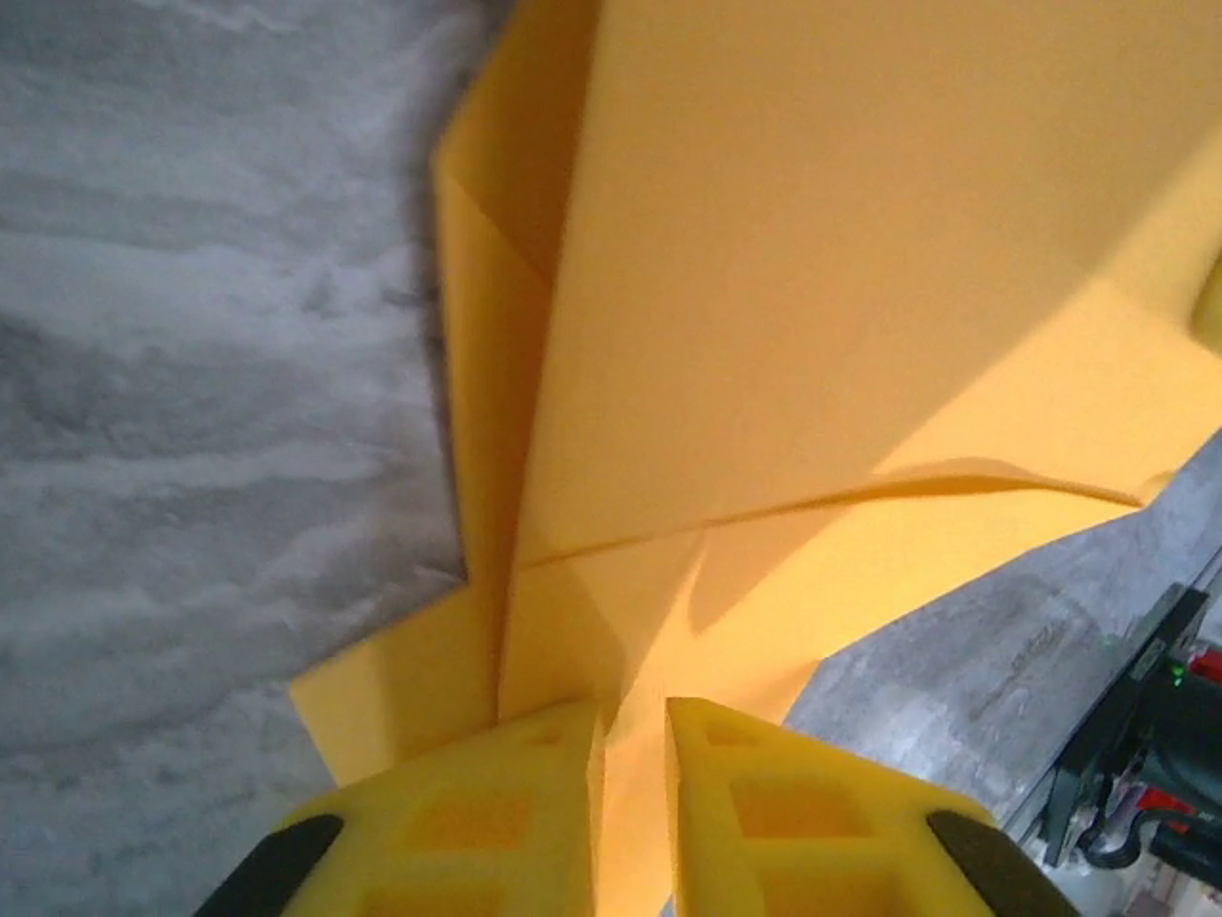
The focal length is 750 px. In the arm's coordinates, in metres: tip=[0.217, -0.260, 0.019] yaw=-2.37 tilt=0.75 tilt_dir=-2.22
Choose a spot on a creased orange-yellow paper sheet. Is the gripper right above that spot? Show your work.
Creased orange-yellow paper sheet: at (829, 281)
Spot straight below the gripper: (610, 726)
Offset right in the picture ≈ 0.030 m
Offset up in the picture ≈ 0.054 m
Picture right, in the arm's axes = (cos(yaw), sin(yaw)) = (cos(-2.37), sin(-2.37)) = (-0.717, -0.697)
Picture up, in the arm's axes = (-sin(yaw), cos(yaw)) = (0.697, -0.717)
Move = offset right · picture right + offset up · picture up = 0.030 · (-0.717, -0.697) + 0.054 · (0.697, -0.717) = (0.016, -0.060) m
Target = tip + move = (0.217, -0.260) + (0.016, -0.060) = (0.233, -0.320) m
Distance to move = √(0.016² + (-0.060)²) = 0.062 m
Lined up (within 0.02 m)? 0.062 ≥ 0.02, so no
